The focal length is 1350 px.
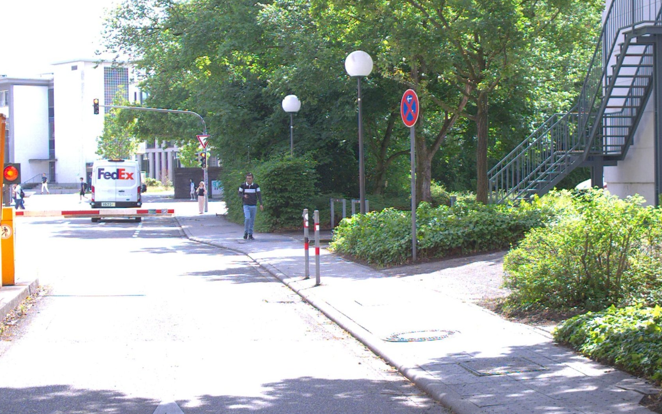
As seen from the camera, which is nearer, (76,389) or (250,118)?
(76,389)

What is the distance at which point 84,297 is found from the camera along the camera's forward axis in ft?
57.4

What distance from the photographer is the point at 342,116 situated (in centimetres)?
4189

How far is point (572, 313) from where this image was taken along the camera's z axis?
523 inches

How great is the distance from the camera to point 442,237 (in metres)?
21.9

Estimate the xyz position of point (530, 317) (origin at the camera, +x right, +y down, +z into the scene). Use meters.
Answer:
(1.95, 1.08, 13.31)

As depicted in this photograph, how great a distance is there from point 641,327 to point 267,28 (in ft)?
110

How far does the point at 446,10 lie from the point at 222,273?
6.49m

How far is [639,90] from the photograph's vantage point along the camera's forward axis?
28251mm

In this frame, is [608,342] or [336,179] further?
[336,179]

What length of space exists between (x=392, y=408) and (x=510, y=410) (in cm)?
84

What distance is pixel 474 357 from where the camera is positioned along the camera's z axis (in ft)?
36.6

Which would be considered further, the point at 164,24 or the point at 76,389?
the point at 164,24

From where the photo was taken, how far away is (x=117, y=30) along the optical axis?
195ft

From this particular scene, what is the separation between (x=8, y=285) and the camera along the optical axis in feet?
47.6

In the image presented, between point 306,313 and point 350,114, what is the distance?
24.3 m

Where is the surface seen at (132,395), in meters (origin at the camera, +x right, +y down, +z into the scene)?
(-1.37, 1.29, 9.35)

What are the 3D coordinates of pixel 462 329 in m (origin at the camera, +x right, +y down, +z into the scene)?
(1.25, 1.16, 12.94)

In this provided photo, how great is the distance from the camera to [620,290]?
43.5ft

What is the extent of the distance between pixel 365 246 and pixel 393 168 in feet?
60.1

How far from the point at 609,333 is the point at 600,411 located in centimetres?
257

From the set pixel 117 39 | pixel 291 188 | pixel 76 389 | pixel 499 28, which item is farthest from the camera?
pixel 117 39

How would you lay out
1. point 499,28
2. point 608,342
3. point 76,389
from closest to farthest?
point 76,389 → point 608,342 → point 499,28
